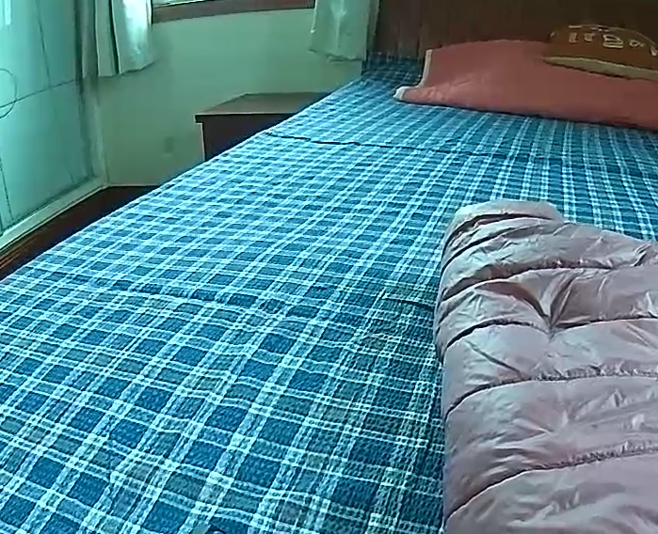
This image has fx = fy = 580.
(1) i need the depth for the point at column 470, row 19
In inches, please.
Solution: 67.9 inches from the camera.
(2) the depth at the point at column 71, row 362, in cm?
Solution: 45.9 centimeters.
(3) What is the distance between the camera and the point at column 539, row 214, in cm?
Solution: Close to 44.6 centimeters.
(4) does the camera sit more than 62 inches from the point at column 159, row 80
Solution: Yes
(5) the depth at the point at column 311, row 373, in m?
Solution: Roughly 0.427 meters from the viewpoint.
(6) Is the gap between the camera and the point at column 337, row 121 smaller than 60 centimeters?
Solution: No
